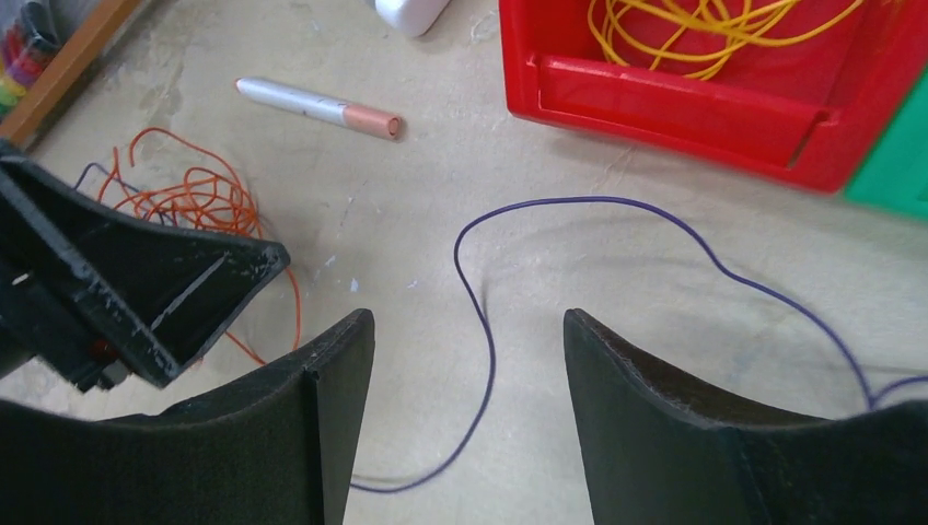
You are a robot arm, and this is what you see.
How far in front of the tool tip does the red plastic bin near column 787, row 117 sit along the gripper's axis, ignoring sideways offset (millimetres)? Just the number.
44
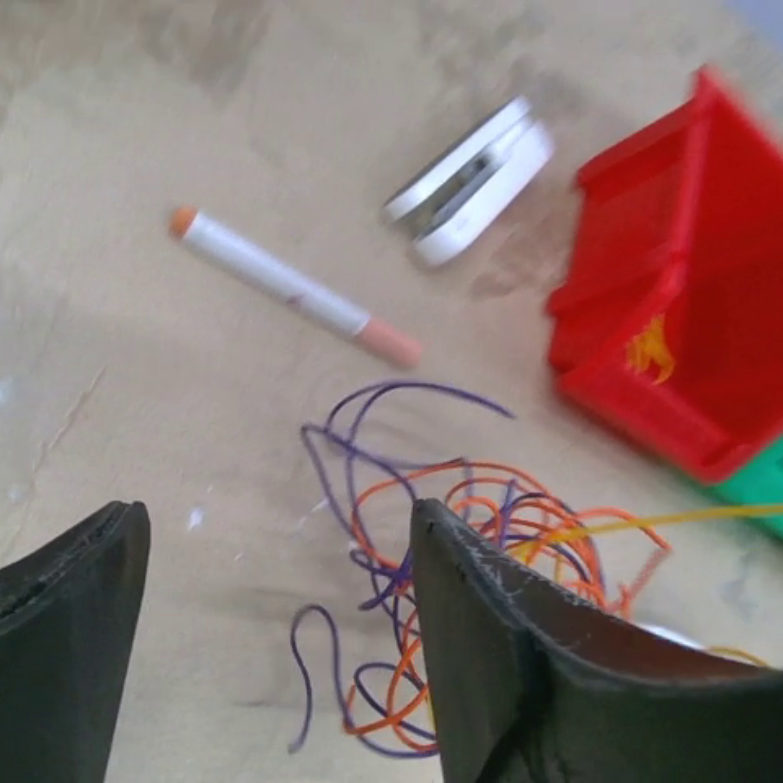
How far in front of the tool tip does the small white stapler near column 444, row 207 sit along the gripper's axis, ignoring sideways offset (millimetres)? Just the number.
206
